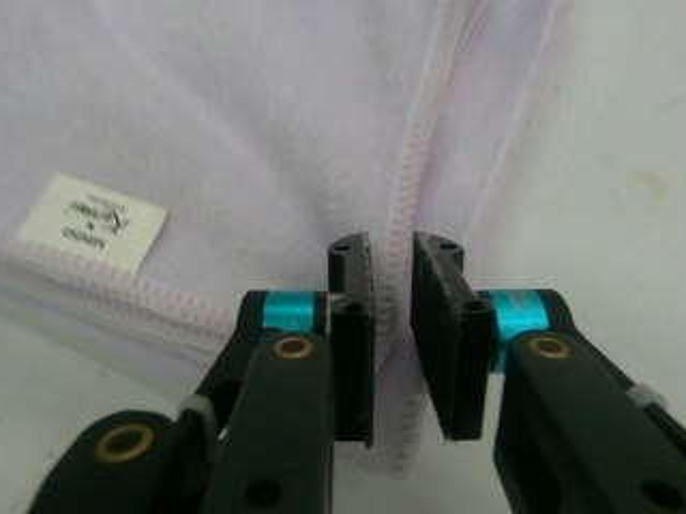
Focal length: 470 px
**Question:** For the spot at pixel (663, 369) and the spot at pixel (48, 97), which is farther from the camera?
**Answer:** spot at pixel (48, 97)

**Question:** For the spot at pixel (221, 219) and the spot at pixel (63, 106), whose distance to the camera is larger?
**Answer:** spot at pixel (63, 106)

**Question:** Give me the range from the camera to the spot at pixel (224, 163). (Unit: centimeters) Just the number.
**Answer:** 15.0

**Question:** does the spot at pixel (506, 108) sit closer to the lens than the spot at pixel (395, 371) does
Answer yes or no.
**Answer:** No.

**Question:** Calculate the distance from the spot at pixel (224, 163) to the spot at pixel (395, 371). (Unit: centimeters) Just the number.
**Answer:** 8.8

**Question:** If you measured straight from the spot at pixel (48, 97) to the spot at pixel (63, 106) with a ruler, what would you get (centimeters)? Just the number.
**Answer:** 0.8

